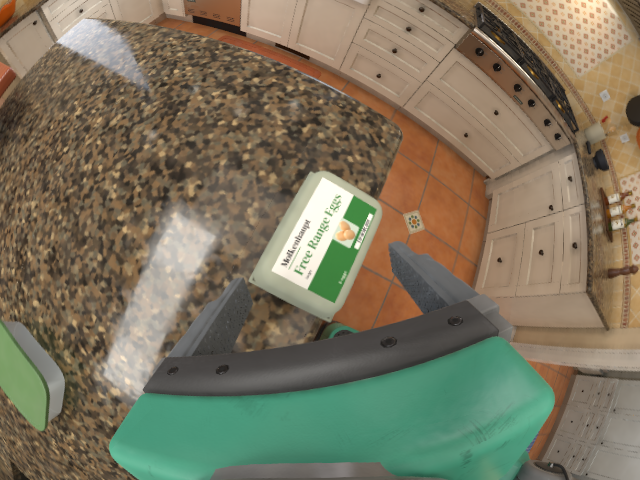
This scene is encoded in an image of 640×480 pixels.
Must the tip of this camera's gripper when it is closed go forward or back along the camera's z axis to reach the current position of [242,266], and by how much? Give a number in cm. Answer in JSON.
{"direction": "forward", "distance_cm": 11.6}

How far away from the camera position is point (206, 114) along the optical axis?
0.324 m

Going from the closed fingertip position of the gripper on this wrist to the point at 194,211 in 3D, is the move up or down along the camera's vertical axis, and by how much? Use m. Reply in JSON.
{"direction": "up", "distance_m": 0.064}

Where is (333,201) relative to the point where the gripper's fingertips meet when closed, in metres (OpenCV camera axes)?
(0.016, -0.068, 0.084)

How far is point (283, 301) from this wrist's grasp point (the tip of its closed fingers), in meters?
0.137

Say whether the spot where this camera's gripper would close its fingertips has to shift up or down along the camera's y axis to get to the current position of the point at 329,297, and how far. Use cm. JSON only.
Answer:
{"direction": "down", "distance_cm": 3.2}

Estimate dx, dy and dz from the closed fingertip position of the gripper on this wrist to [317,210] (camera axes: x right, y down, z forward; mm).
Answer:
(-1, -58, 78)

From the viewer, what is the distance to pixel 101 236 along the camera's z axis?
25.5cm

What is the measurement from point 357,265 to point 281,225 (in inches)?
3.62

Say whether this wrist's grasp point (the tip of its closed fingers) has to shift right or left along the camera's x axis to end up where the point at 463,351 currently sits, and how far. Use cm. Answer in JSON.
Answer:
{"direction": "right", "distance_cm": 3.6}

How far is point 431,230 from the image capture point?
147.1 centimetres

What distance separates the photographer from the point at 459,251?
1503 mm

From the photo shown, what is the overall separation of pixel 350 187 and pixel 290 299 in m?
0.140

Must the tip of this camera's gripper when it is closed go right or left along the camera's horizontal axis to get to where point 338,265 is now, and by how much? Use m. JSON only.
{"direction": "right", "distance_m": 0.021}

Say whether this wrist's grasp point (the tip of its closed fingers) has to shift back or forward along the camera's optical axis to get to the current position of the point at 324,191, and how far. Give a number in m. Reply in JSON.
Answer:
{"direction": "forward", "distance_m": 0.084}

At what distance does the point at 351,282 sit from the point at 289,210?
0.104m

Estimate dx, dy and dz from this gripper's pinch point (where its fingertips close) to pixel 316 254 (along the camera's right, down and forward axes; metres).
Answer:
(-0.002, -0.012, 0.069)

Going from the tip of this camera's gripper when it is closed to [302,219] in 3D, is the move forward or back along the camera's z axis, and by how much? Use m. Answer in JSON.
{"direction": "forward", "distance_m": 0.072}

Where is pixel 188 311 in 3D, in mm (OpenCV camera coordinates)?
(-164, 89, 272)

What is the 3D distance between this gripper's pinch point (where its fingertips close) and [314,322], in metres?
0.148
